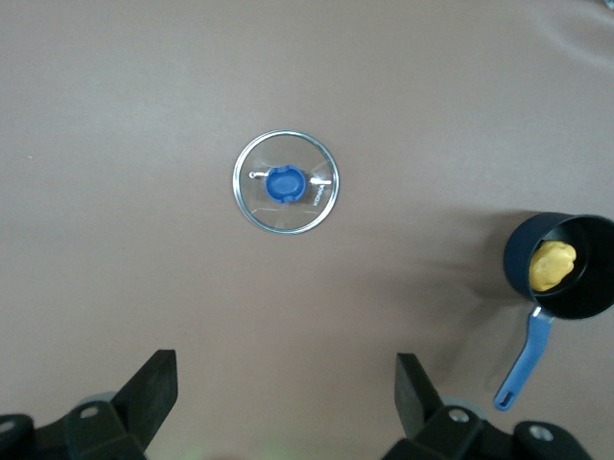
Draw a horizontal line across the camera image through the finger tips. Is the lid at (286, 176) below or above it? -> Above.
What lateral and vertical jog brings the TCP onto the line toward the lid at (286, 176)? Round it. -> Left by 3 centimetres, up by 11 centimetres.
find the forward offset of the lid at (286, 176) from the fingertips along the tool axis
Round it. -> 42 centimetres.
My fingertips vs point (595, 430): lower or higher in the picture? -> Higher.
